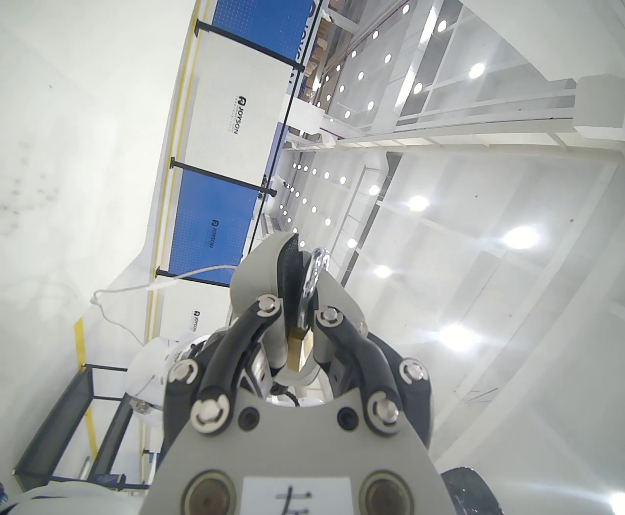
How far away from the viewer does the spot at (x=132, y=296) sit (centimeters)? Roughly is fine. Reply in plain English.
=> The spot at (x=132, y=296) lies at roughly 253 centimetres from the camera.
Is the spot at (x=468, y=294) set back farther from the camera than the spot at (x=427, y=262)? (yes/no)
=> No
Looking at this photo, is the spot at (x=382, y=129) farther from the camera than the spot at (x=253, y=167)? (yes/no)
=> Yes
